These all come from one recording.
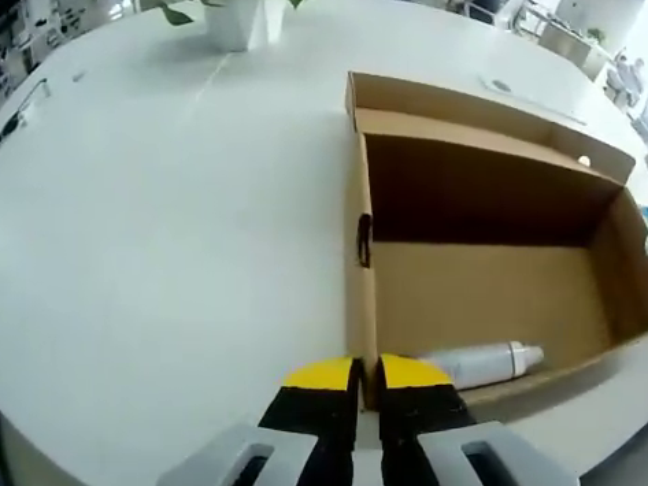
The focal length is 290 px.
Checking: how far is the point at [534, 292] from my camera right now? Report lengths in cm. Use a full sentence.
Seen from the camera, the point at [534, 292] lies at a depth of 20.6 cm.
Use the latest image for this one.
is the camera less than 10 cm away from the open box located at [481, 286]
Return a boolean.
False
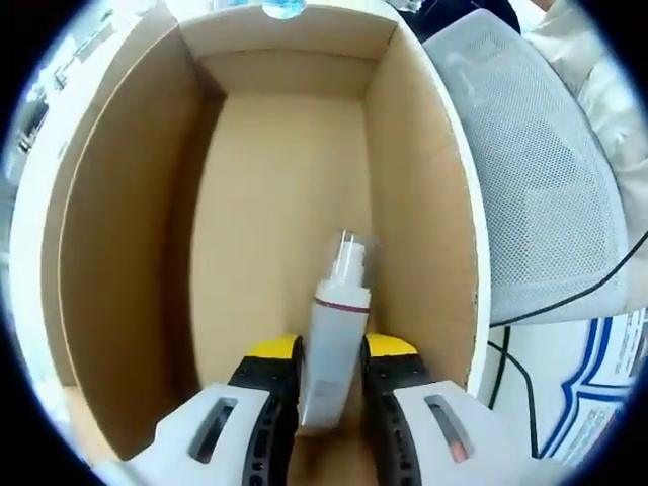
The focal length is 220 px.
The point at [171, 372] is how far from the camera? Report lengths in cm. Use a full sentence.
The range from the camera to the point at [171, 372] is 9.8 cm.
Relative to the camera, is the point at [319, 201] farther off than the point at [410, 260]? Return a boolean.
True
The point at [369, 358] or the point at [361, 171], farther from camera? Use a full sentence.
In this photo, of the point at [369, 358] and the point at [361, 171], the more distant one is the point at [361, 171].
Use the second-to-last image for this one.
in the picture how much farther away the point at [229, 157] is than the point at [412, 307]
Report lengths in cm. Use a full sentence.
The front-to-back separation from the point at [412, 307] back to the point at [229, 157] is 7.3 cm.
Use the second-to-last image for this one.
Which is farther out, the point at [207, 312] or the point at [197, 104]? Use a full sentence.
Between the point at [207, 312] and the point at [197, 104], the more distant from the lens is the point at [197, 104].
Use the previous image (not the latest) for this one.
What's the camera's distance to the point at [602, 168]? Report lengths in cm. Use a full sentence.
The point at [602, 168] sits 20.9 cm from the camera.
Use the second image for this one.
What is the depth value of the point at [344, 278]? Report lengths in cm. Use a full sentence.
The point at [344, 278] has a depth from the camera of 11.1 cm.
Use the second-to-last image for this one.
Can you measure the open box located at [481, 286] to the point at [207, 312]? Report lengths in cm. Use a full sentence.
The open box located at [481, 286] and the point at [207, 312] sit about 21.5 cm from each other.
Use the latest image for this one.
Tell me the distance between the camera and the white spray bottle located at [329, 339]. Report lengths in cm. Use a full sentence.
The z-distance from the camera to the white spray bottle located at [329, 339] is 10.0 cm.
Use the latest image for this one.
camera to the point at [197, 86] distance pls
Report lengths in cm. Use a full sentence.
From the lens, the point at [197, 86] is about 11.7 cm away.
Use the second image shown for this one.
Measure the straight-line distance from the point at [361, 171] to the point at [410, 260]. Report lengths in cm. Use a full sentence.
The distance of the point at [361, 171] from the point at [410, 260] is about 8.5 cm.
